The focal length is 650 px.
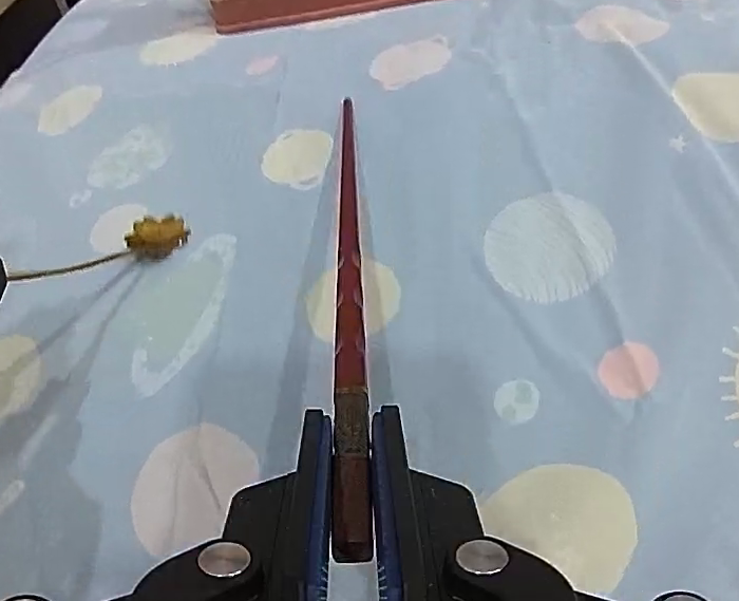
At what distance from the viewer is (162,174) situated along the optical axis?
0.304 m

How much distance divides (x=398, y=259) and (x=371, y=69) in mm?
134

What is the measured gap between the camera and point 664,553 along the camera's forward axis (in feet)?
0.484

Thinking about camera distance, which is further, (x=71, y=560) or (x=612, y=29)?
(x=612, y=29)

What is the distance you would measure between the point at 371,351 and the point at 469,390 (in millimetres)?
35

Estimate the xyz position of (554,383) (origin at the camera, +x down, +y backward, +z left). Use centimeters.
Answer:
(2.5, -18.8, -5.5)

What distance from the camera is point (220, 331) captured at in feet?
0.760

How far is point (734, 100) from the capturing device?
24.1cm

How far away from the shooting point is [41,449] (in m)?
0.215

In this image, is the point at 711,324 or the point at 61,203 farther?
the point at 61,203

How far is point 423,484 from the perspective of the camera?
0.094m

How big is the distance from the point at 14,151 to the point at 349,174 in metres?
0.246

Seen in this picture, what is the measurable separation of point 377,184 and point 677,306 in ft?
0.414

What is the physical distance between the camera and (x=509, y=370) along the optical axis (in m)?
0.195

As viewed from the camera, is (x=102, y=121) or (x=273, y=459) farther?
(x=102, y=121)

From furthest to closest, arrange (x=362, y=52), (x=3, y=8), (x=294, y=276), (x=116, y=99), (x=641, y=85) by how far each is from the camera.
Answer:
1. (x=3, y=8)
2. (x=116, y=99)
3. (x=362, y=52)
4. (x=641, y=85)
5. (x=294, y=276)

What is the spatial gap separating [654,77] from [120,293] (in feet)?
0.821

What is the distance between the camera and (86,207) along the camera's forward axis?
0.302 metres

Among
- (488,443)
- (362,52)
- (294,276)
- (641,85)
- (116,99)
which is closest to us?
(488,443)

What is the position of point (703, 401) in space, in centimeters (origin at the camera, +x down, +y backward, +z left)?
(3.0, -17.0, -9.6)

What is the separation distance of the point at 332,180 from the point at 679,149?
0.143 m

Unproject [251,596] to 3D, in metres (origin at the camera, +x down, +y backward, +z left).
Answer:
(0.035, -0.072, 0.014)

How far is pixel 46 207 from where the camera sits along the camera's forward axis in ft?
1.025
